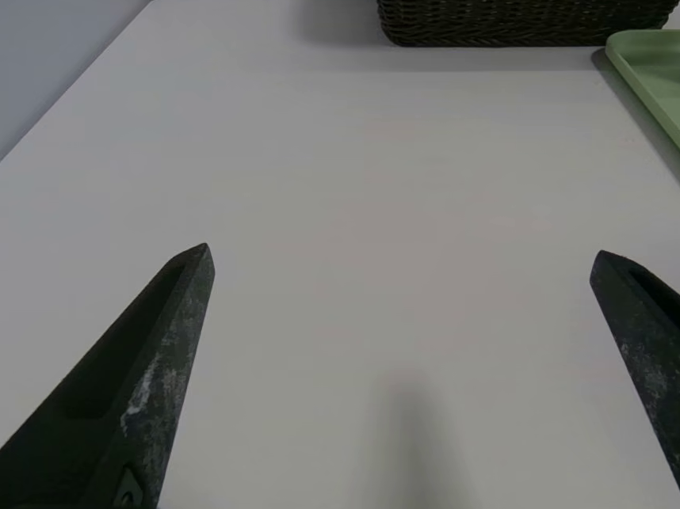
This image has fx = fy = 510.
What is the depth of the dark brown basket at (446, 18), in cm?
41.7
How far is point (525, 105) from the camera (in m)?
0.360
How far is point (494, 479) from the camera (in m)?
0.173
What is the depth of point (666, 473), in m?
0.172
